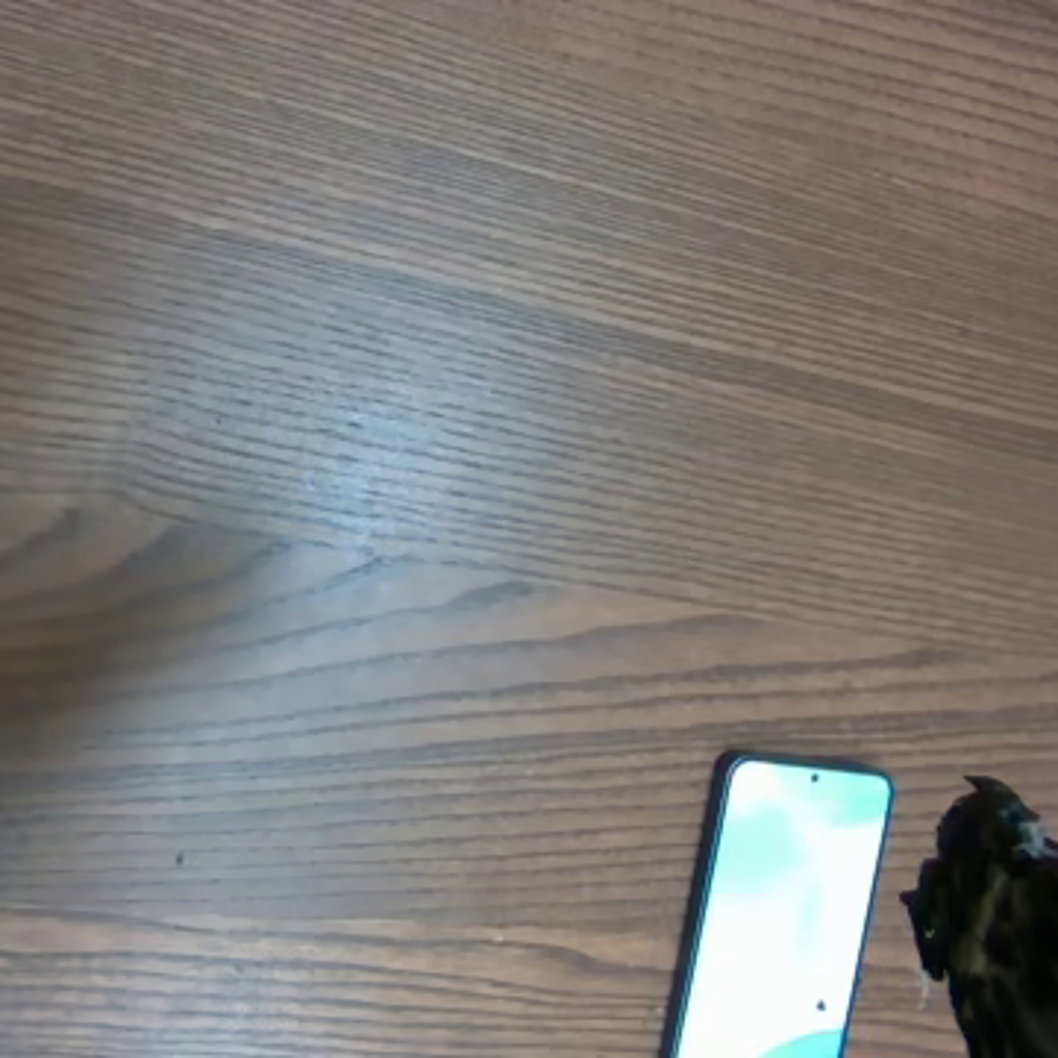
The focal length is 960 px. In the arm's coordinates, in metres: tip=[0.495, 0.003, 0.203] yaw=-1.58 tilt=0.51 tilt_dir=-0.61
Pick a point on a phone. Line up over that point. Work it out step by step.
Phone: pixel (797, 821)
Going straight down, the gripper lands at: (201, 613)
Offset right in the picture: about 0.216 m
Offset up in the picture: about -0.083 m
Picture right, in the arm's axes = (cos(yaw), sin(yaw)) = (cos(-1.58), sin(-1.58)) = (-0.009, -1.000)
Picture up, in the arm's axes = (-sin(yaw), cos(yaw)) = (1.000, -0.009)
Move = offset right * picture right + offset up * picture up = 0.216 * (-0.009, -1.000) + (-0.083) * (1.000, -0.009) = (-0.085, -0.215) m
Goal = tip + move = (0.495, 0.003) + (-0.085, -0.215) = (0.410, -0.212) m
Length of the move = sqrt((-0.085)^2 + (-0.215)^2) = 0.231 m
Already lined up (within 0.02 m)? 0.231 >= 0.02, so no
